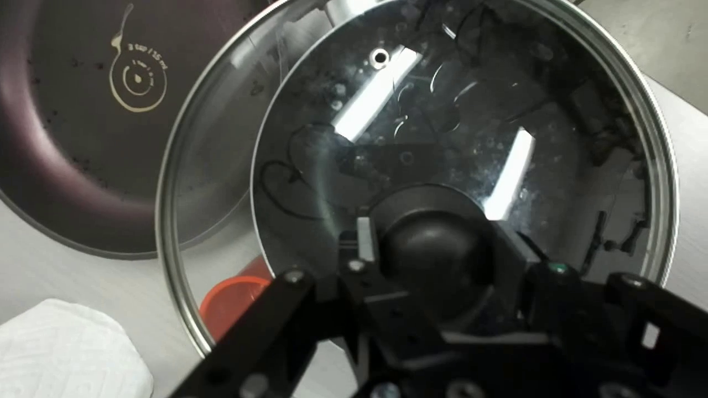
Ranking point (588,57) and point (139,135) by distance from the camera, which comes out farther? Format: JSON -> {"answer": "point (139,135)"}
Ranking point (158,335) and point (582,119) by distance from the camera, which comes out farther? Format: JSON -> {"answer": "point (158,335)"}
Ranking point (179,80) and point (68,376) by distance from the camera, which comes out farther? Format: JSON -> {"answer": "point (68,376)"}
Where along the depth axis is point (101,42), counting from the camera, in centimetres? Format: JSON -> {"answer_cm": 37.4}
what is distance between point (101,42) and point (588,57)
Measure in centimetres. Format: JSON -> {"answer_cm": 39.6}
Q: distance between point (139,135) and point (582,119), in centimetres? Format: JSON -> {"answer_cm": 36.6}
